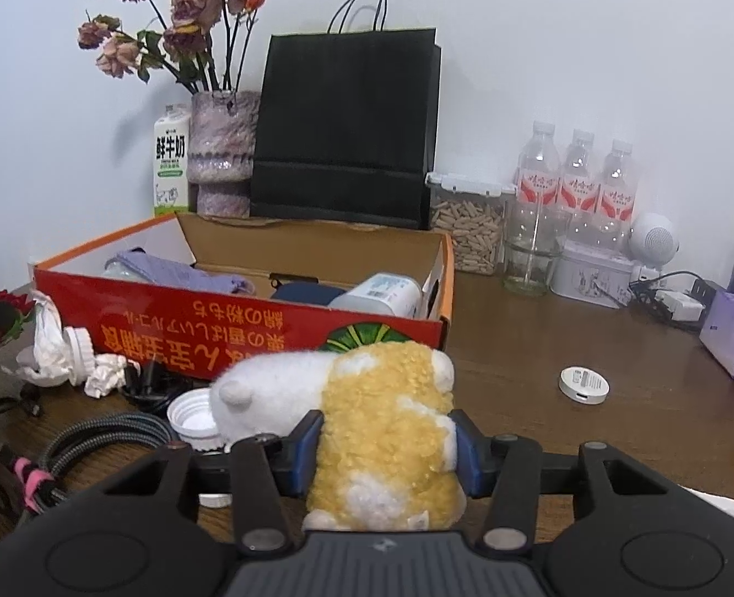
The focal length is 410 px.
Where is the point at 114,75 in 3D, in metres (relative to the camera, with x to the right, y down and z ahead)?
(-0.398, -0.354, 0.484)

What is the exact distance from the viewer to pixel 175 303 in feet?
0.778

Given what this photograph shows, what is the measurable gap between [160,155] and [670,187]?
2.865 feet

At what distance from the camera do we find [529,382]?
296 millimetres

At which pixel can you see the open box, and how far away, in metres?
[254, 320], 0.231 metres

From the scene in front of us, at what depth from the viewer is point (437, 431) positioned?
0.381 feet

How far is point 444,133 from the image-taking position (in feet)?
1.985

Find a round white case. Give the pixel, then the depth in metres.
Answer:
(583,383), 0.280 metres

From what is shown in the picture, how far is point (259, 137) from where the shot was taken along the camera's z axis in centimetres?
56.9

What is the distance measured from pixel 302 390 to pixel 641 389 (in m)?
0.295

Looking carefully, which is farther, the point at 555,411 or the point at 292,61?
the point at 292,61

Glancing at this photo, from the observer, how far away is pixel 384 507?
99mm

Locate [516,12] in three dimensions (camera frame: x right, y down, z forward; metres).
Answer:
(0.227, -0.456, 0.501)

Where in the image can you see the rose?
(11, 300)

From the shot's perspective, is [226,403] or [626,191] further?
[626,191]

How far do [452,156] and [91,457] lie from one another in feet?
1.994

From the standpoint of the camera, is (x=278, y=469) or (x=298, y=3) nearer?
(x=278, y=469)

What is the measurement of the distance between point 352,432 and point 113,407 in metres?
0.198

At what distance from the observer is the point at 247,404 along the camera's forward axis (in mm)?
157

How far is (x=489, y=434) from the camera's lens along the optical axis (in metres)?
0.237
